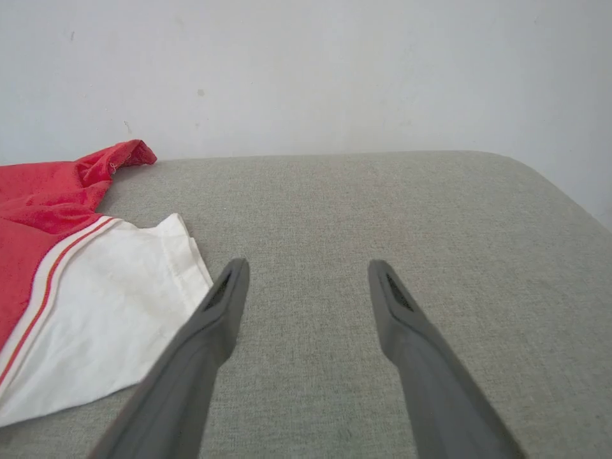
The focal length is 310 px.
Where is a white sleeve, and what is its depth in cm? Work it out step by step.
Location: (115, 331)
Edges: (29, 419), (182, 219)
Size in pixels = sqrt((182 - 29)^2 + (419 - 219)^2) = 252 px
True size: about 16.2 cm
Depth = focal length * true size / size in pixels = 310 * 16.2 / 252 = 19.9 cm
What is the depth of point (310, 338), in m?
0.193
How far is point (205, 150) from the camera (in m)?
0.509
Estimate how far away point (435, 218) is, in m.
0.294
